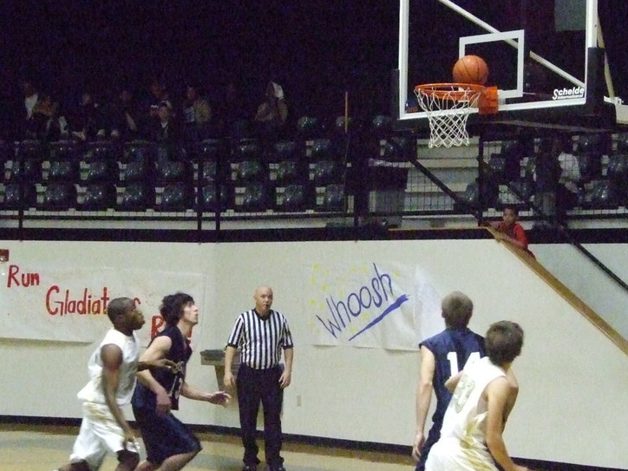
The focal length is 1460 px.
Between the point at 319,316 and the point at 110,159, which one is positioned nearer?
the point at 319,316

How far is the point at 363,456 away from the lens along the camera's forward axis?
17018mm

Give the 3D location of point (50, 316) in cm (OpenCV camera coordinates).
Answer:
(-361, 111, 1987)

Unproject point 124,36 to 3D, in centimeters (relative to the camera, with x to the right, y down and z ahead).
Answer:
(-341, -357, 2620)

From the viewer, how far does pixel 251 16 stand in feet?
83.9

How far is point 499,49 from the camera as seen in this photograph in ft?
41.7

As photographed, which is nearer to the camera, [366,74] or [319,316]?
[319,316]

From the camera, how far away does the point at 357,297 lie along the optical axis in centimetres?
1761

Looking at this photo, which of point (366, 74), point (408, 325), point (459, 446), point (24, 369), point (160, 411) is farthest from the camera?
point (366, 74)

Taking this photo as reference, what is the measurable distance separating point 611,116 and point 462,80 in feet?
4.17

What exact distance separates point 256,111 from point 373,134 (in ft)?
20.4

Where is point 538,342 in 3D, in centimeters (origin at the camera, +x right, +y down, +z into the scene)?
(242, 115, 1585)

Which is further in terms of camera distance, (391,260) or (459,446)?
(391,260)

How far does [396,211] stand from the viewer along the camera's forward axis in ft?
59.1

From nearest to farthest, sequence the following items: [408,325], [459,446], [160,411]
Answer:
[459,446] → [160,411] → [408,325]

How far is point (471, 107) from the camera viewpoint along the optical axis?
12.2 metres

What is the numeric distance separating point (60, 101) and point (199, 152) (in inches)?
272

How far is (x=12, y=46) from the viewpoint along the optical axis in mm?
26455

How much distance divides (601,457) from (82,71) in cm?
1423

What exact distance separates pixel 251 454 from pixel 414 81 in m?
4.52

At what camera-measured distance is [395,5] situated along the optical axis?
23.7 m

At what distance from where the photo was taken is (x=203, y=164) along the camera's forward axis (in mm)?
20310

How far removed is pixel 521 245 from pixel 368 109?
8.22 meters
